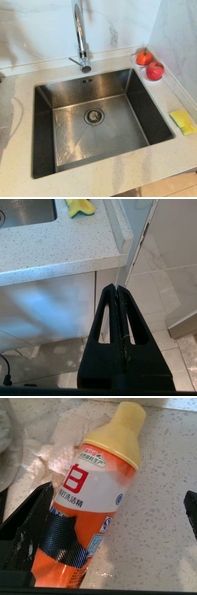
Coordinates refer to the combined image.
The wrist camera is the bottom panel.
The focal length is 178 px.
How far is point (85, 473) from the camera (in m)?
0.138
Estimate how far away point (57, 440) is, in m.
0.187
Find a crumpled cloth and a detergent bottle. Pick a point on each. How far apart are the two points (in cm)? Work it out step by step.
Crumpled cloth: at (44, 458), depth ≈ 19.2 cm
Detergent bottle: at (93, 494), depth ≈ 13.8 cm
Offset across the image ≈ 6.9 cm
Depth offset = 19.2 - 13.8 = 5.4 cm
Straight-line distance = √(offset across the image² + depth offset²) = √(6.9² + 5.4²) = 8.8 cm
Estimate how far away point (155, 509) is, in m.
0.192
